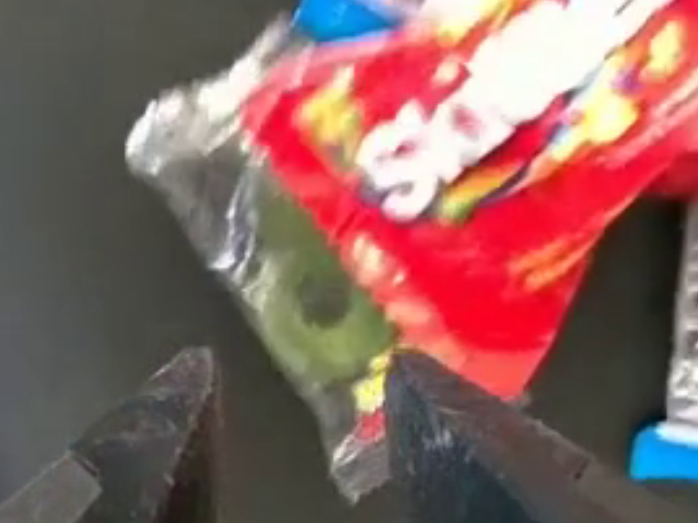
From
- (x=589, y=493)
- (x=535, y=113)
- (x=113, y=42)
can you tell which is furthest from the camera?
(x=113, y=42)

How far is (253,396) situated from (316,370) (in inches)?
0.72

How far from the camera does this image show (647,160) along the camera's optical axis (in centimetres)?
13.0

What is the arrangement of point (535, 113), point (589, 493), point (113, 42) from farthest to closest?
point (113, 42) → point (535, 113) → point (589, 493)

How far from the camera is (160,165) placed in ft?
0.48

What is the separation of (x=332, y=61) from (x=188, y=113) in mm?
27

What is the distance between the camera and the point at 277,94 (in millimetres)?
139

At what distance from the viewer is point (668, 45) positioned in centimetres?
12.7

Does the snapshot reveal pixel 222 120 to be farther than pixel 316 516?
No

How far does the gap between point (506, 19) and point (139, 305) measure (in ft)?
0.28

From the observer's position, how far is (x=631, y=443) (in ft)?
0.53

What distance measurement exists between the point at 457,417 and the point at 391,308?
2.29 inches

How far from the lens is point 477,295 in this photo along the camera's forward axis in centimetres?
14.0

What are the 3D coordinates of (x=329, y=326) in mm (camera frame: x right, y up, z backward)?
(-4, -11, -149)

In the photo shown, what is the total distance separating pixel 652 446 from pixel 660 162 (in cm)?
5.6

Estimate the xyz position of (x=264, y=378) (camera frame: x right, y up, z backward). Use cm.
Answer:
(-1.7, -2.3, -16.3)

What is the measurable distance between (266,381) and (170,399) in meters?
0.08

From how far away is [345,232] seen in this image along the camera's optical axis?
14.1cm

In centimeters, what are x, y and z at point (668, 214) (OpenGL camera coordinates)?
(5.4, 0.8, -15.3)

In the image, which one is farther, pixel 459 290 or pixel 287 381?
pixel 287 381

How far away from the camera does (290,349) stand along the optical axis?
0.15 m

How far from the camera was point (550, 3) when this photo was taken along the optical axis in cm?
12.8
